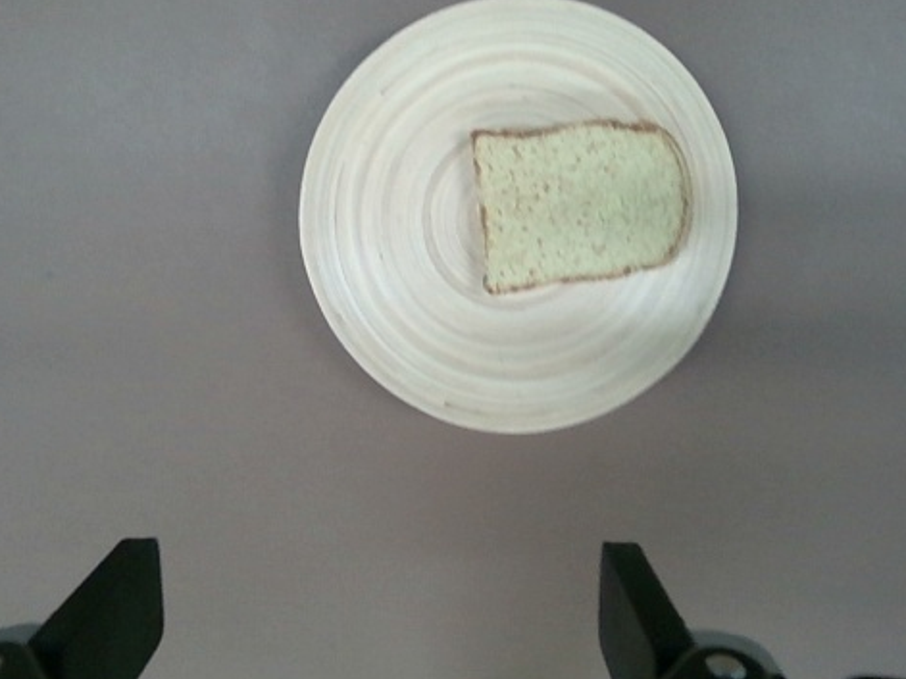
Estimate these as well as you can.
<question>Which sideways direction, as seen in the image, moves the gripper away from the plate seen at (547,358)?</question>
<answer>left</answer>
<question>For the gripper to avoid the bread, is the correct image-space direction down or up?</question>
<answer>down</answer>
<question>to line up with the bread, should the gripper go left or right?</question>
<answer>right</answer>
